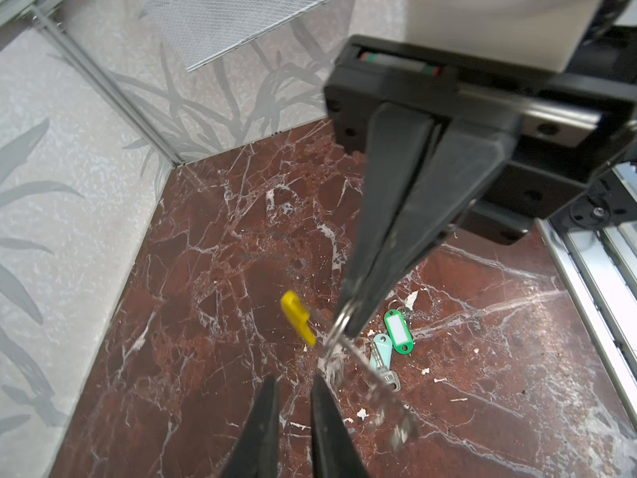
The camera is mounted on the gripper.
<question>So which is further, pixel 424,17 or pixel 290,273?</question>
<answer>pixel 290,273</answer>
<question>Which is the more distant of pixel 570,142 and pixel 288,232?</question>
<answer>pixel 288,232</answer>
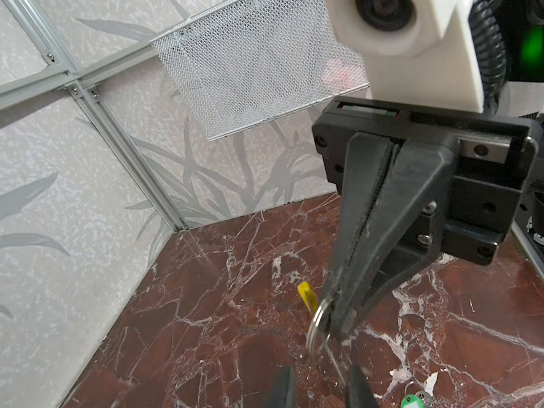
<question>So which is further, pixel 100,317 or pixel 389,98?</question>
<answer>pixel 100,317</answer>
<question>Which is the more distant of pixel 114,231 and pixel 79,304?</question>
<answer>pixel 114,231</answer>
